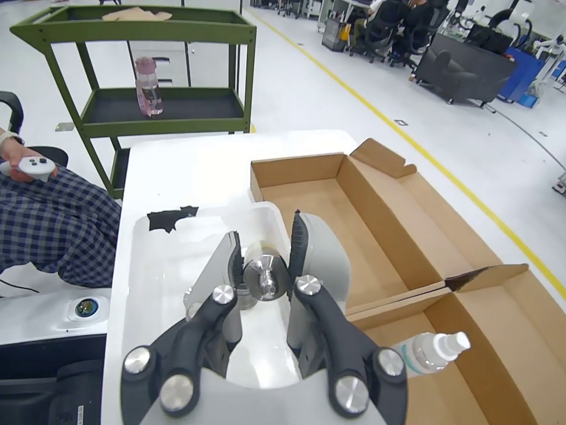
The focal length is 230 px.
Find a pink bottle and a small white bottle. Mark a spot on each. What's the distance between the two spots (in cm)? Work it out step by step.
Pink bottle: at (147, 81), depth ≈ 95.4 cm
Small white bottle: at (426, 354), depth ≈ 22.3 cm
Difference in the image plane ≈ 102.1 cm
Depth difference = 95.4 − 22.3 = 73.1 cm
Straight-line distance = √(difference in the image plane² + depth difference²) = √(102.1² + 73.1²) = 125.6 cm
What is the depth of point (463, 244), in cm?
47.1
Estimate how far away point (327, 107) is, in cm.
224.0
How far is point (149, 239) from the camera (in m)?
0.329
